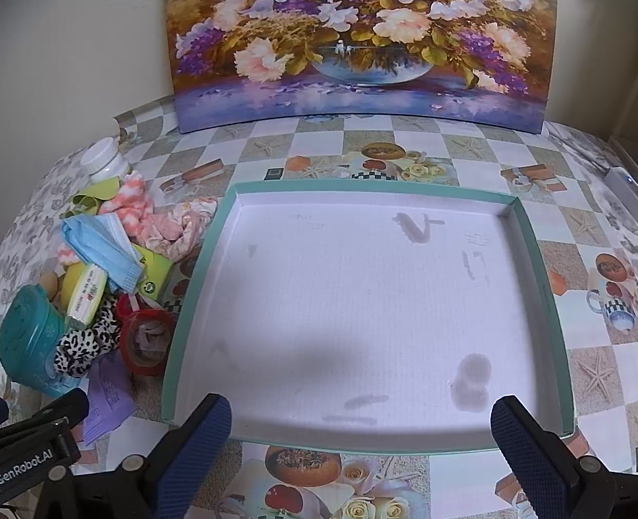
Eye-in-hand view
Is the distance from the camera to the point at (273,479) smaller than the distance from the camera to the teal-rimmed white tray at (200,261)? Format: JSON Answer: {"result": true}
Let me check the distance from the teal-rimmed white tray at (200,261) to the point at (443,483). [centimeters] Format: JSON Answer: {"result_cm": 26}
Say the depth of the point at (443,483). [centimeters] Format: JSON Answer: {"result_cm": 16}
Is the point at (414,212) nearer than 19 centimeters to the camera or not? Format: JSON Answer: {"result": false}
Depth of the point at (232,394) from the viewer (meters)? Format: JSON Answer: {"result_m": 0.21}
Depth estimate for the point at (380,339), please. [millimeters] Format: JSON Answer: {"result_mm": 227}
